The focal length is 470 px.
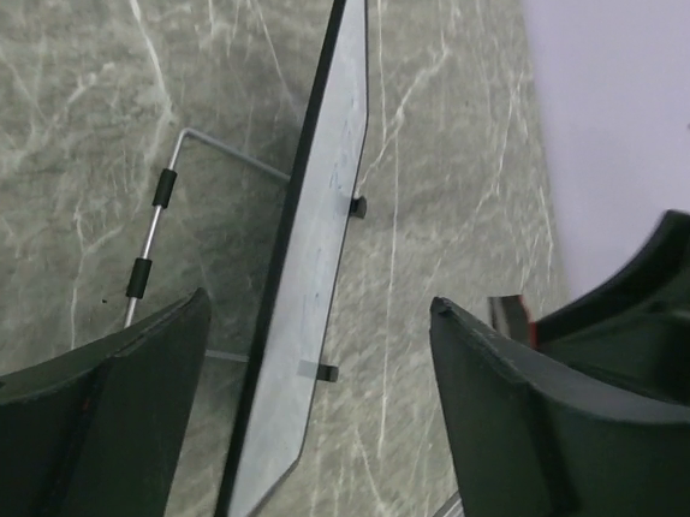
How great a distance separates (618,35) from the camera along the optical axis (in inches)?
27.83

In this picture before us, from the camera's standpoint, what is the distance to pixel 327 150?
0.245m

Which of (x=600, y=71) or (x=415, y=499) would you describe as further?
(x=600, y=71)

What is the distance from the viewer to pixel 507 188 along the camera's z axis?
67.1 centimetres

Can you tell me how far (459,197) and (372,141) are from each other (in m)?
0.163

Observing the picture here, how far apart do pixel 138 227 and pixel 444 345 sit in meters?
0.245

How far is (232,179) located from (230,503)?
244 millimetres

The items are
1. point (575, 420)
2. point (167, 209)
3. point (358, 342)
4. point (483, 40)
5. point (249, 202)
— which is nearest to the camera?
point (575, 420)

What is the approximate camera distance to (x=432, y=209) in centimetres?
53.9

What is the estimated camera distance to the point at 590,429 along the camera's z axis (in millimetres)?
58

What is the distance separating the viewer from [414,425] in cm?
50.0

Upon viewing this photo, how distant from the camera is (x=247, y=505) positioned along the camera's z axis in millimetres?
201

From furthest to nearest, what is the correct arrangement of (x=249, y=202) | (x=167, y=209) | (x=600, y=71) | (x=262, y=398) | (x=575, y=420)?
(x=600, y=71) > (x=249, y=202) > (x=167, y=209) > (x=262, y=398) > (x=575, y=420)

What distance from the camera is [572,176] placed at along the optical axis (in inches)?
31.52

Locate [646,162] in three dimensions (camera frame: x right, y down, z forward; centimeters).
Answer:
(46.3, -14.7, 72.3)

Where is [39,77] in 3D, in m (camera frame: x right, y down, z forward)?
(-0.182, -0.107, 0.271)

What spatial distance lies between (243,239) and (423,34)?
353 millimetres

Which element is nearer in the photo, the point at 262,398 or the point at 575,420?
the point at 575,420

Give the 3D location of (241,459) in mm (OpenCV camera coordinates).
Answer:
(-39, 75, 176)

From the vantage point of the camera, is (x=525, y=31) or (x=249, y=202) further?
(x=525, y=31)

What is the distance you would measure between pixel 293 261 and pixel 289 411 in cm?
11.0

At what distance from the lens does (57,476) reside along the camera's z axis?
7.0cm

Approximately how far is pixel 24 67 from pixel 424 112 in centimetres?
39.4
